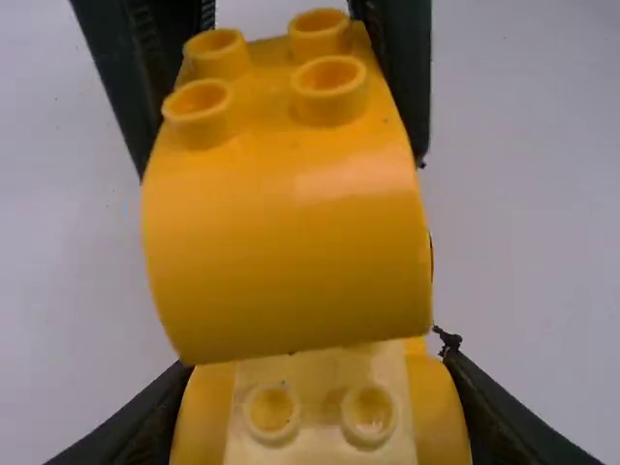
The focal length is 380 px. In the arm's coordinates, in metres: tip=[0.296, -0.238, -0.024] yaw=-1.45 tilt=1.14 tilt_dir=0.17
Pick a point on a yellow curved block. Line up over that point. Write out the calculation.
Yellow curved block: at (285, 232)
Where the gripper would land: (320, 373)
Gap right in the image ≈ 0.003 m
Gap up in the image ≈ -0.005 m, ignoring height (the point only appears above the landing spot because of the viewpoint)
Image right, in the arm's axes = (cos(yaw), sin(yaw)) = (cos(-1.45), sin(-1.45)) = (0.121, -0.993)
Image up, in the arm's axes = (-sin(yaw), cos(yaw)) = (0.993, 0.121)
Move = gap right · image right + gap up · image up = 0.003 · (0.121, -0.993) + (-0.005) · (0.993, 0.121) = (-0.005, -0.004) m
Goal = tip + move = (0.296, -0.238) + (-0.005, -0.004) = (0.291, -0.242) m
Length of the move = √((-0.005)² + (-0.004)²) = 0.006 m
Lined up before the move (within 0.02 m)? 0.006 < 0.02, so yes
